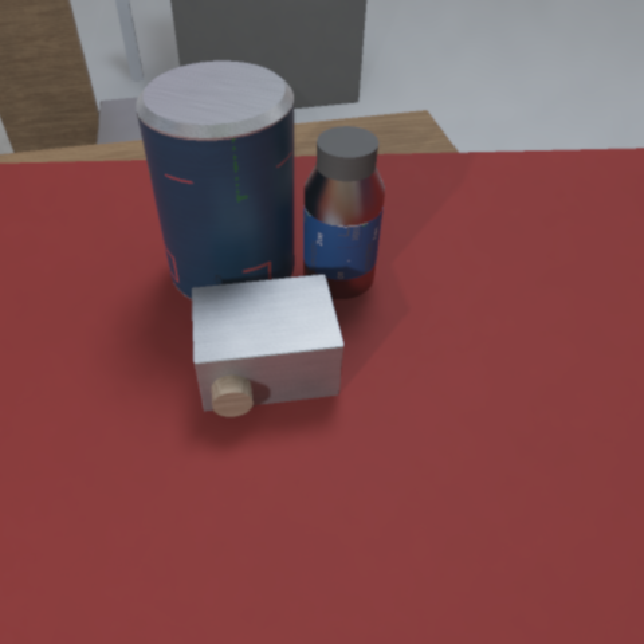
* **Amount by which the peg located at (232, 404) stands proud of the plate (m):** 0.010
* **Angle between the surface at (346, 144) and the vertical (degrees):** 90
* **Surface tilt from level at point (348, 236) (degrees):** 90
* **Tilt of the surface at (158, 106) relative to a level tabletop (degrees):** 1
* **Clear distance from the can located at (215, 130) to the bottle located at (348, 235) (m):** 0.005
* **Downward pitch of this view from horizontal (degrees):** 46
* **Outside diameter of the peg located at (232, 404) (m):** 0.018
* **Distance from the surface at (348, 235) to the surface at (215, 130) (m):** 0.088
